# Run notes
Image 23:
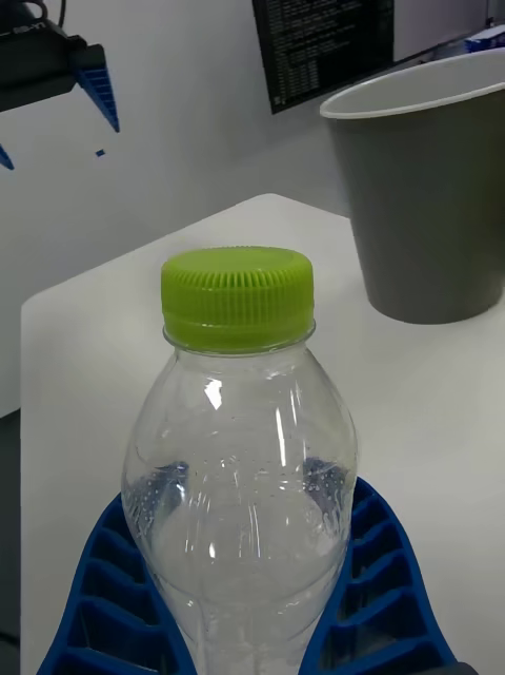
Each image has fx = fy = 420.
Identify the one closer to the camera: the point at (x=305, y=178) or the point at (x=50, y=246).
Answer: the point at (x=50, y=246)
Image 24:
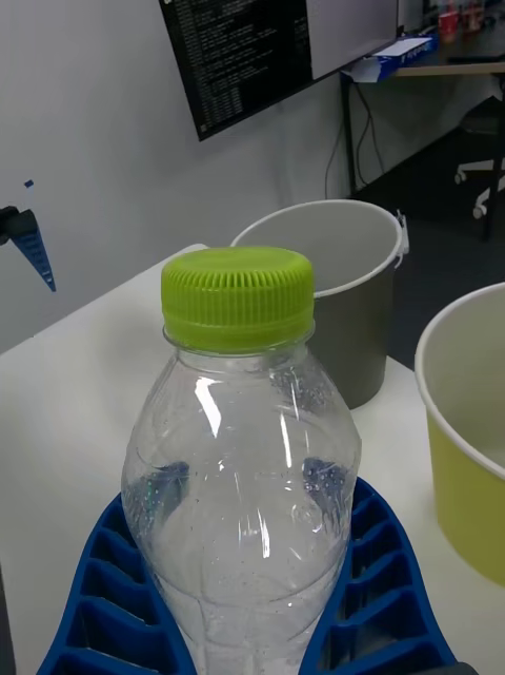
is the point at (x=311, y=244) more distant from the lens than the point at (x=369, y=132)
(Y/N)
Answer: N
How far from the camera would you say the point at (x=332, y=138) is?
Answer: approximately 2.30 meters
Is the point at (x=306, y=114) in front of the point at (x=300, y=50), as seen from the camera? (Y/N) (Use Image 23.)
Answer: N
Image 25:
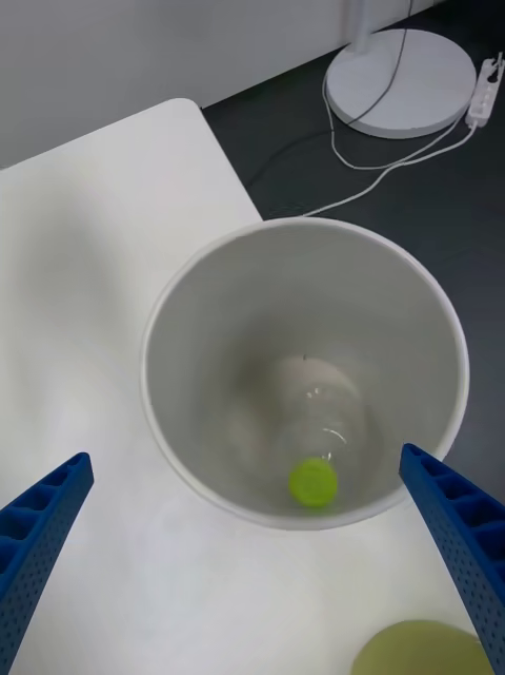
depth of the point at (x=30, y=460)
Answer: approximately 0.50 meters
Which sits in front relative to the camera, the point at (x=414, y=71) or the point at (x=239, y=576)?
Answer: the point at (x=239, y=576)
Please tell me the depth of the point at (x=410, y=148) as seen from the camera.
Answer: approximately 1.55 meters
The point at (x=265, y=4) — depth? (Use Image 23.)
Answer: approximately 1.28 meters
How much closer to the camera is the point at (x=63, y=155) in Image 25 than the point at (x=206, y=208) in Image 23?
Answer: 1.17 meters
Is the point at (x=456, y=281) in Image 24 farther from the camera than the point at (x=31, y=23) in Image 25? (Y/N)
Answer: Y
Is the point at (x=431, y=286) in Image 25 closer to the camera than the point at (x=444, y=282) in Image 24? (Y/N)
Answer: Y
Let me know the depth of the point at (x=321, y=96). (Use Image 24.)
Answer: approximately 2.13 meters
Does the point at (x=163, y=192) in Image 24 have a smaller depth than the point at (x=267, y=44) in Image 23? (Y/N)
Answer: N
